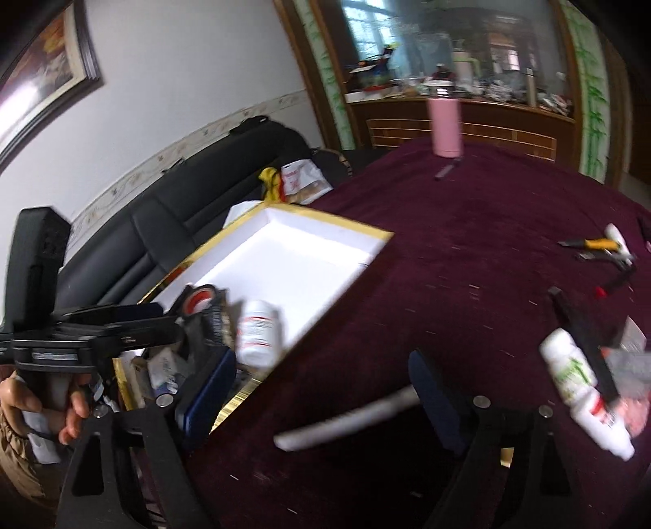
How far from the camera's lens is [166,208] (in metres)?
0.899

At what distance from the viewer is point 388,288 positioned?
0.825 ft

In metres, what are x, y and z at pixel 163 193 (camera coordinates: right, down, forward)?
(-0.706, -0.392, 0.904)

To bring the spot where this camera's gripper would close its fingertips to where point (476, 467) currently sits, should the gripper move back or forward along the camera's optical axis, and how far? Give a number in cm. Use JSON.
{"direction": "back", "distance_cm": 8.8}

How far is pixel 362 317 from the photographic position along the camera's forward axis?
0.236m

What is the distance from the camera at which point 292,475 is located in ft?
0.467

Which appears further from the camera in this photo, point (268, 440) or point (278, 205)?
point (278, 205)

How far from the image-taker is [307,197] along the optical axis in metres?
1.135

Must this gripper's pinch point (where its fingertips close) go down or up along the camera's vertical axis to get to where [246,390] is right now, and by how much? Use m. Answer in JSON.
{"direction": "down", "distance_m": 0.044}

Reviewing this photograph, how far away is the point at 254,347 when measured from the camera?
0.198 m

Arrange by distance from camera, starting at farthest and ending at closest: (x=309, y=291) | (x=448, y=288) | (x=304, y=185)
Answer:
(x=304, y=185) → (x=309, y=291) → (x=448, y=288)

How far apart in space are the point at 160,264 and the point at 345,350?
0.978 metres

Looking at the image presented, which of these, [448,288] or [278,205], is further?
[278,205]

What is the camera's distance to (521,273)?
0.209 m

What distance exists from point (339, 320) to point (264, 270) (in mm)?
133

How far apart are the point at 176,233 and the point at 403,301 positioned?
100.5 centimetres

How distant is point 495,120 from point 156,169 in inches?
63.26

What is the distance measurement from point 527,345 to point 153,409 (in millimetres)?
256

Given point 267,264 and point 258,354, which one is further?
point 267,264

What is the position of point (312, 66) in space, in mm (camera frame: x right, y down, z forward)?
(-60, -1341, 1130)

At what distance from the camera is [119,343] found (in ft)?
0.383

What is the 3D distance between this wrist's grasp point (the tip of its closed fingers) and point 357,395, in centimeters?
8.0

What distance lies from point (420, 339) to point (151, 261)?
1053 mm

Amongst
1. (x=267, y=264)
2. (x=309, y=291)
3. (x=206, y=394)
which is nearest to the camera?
(x=206, y=394)

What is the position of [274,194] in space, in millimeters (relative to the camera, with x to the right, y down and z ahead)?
(-233, -424, 1160)

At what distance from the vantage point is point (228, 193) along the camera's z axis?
1073mm

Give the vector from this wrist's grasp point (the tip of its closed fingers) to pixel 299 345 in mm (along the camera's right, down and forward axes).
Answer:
(-19, 14, 63)
